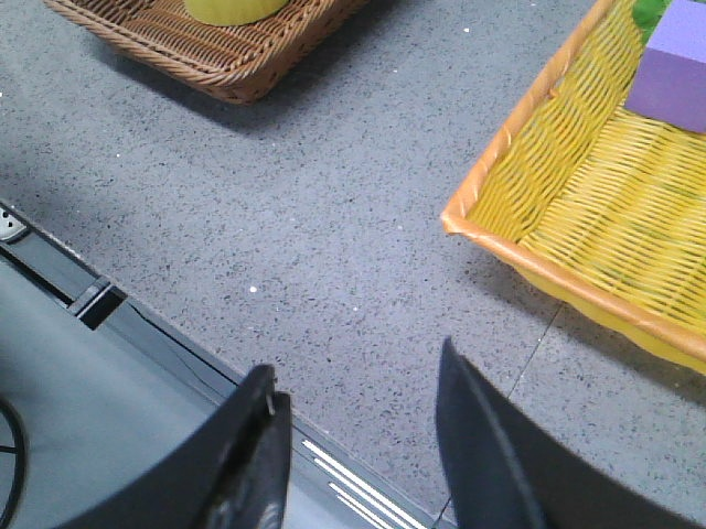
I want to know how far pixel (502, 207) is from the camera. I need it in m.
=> 0.339
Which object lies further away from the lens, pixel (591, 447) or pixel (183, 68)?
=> pixel (183, 68)
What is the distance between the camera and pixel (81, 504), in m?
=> 1.127
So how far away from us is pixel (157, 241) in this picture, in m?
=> 0.404
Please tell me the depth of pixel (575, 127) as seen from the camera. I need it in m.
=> 0.392
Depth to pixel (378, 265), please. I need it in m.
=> 0.378
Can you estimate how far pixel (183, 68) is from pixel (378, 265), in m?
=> 0.207
